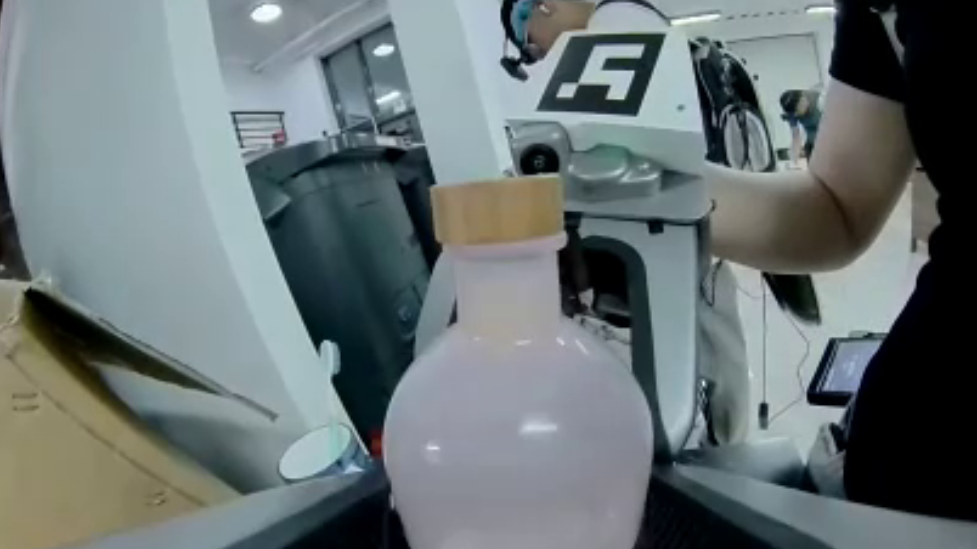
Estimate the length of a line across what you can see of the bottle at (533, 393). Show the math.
True size ≈ 5.3 cm
Edge pixels: (394, 393), (642, 393)
Size in pixels = 642 − 394 = 248 px
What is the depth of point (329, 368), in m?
0.339
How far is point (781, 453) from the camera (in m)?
0.272
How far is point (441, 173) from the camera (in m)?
1.266
